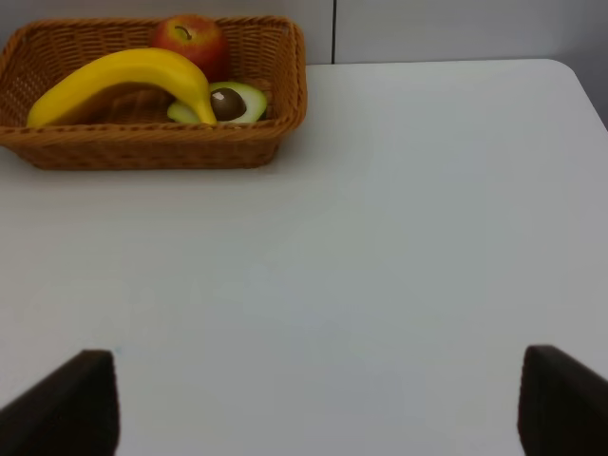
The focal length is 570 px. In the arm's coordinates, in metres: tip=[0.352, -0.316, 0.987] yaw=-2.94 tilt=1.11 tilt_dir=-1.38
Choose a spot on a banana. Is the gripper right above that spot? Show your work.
Banana: pixel (125, 70)
Where the gripper would land: below the image
Gap right in the image ≈ -0.148 m
Gap up in the image ≈ 0.373 m
Image right, in the arm's axes = (cos(yaw), sin(yaw)) = (cos(-2.94), sin(-2.94)) = (-0.980, -0.200)
Image up, in the arm's axes = (-sin(yaw), cos(yaw)) = (0.200, -0.980)
Move = gap right · image right + gap up · image up = -0.148 · (-0.980, -0.200) + 0.373 · (0.200, -0.980) = (0.220, -0.336) m
Goal = tip + move = (0.352, -0.316) + (0.220, -0.336) = (0.572, -0.652) m
Distance to move = √(0.220² + (-0.336)²) = 0.402 m
Lined up (within 0.02 m)? 0.402 ≥ 0.02, so no
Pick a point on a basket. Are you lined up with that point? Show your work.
Basket: pixel (131, 135)
Where the gripper would land: below the image
Gap right in the image ≈ -0.131 m
Gap up in the image ≈ 0.295 m
Image right, in the arm's axes = (cos(yaw), sin(yaw)) = (cos(-2.94), sin(-2.94)) = (-0.980, -0.200)
Image up, in the arm's axes = (-sin(yaw), cos(yaw)) = (0.200, -0.980)
Move = gap right · image right + gap up · image up = -0.131 · (-0.980, -0.200) + 0.295 · (0.200, -0.980) = (0.187, -0.263) m
Goal = tip + move = (0.352, -0.316) + (0.187, -0.263) = (0.539, -0.579) m
Distance to move = √(0.187² + (-0.263)²) = 0.323 m
Lined up (within 0.02 m)? 0.323 ≥ 0.02, so no
